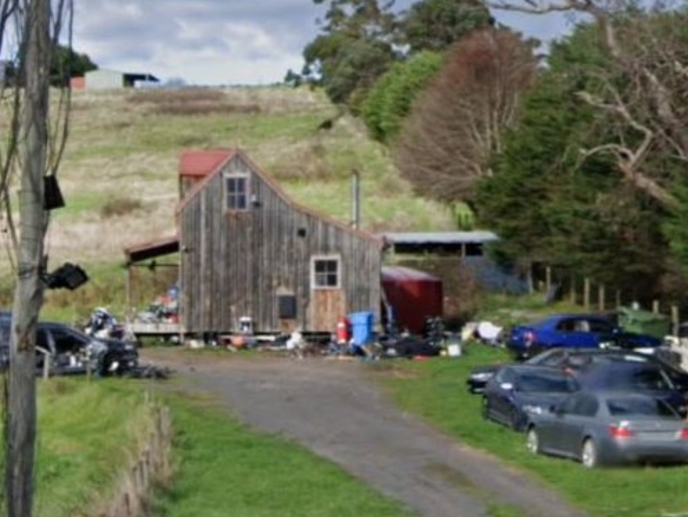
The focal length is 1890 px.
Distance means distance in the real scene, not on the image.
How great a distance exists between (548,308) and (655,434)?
36.1 metres

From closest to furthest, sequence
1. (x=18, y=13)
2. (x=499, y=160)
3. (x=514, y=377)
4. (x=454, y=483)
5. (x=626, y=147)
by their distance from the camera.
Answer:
1. (x=18, y=13)
2. (x=454, y=483)
3. (x=514, y=377)
4. (x=626, y=147)
5. (x=499, y=160)

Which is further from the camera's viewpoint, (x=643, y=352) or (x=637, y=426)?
(x=643, y=352)

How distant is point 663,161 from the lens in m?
51.3

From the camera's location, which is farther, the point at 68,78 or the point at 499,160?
the point at 499,160

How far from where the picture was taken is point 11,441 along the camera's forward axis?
1002 cm

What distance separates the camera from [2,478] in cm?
1062

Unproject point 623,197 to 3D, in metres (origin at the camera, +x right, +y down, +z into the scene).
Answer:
(8.39, -1.84, 56.32)

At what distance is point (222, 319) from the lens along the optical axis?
188ft

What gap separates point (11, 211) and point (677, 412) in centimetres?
2824

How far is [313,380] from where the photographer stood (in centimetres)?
4832

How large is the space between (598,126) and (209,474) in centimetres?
2195

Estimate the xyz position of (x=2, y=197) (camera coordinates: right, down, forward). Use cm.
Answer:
(-148, -26, 842)

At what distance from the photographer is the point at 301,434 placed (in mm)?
38308

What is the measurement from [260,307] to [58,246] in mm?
17256

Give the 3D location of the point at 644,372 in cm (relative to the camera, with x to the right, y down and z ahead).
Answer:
(649, 246, 4050)

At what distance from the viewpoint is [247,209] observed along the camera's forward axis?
56.8m

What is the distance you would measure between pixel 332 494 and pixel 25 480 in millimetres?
20876

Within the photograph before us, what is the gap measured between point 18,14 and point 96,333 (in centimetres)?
4230

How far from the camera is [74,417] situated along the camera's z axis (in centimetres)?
3963

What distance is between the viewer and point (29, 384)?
10.1 metres

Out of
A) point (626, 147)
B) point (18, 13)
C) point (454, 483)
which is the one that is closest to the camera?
point (18, 13)
